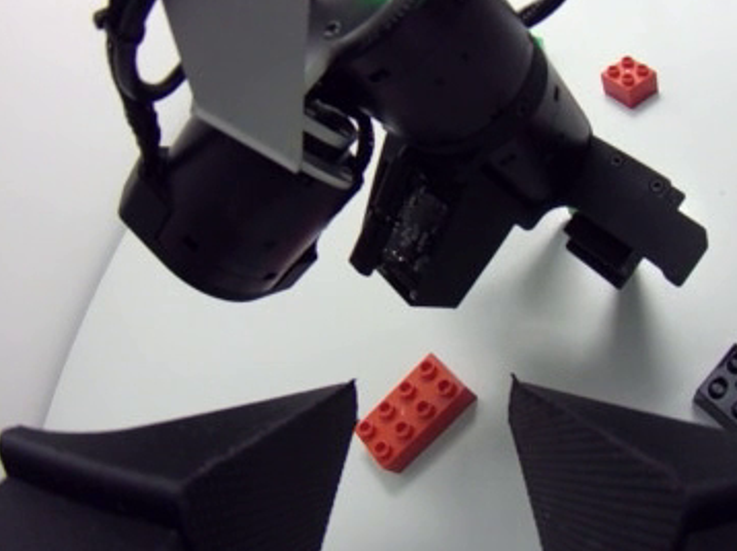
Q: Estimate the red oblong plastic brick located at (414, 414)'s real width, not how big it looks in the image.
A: Best guess: 36 millimeters.
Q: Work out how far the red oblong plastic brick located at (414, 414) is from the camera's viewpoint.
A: About 241 millimeters from the camera.
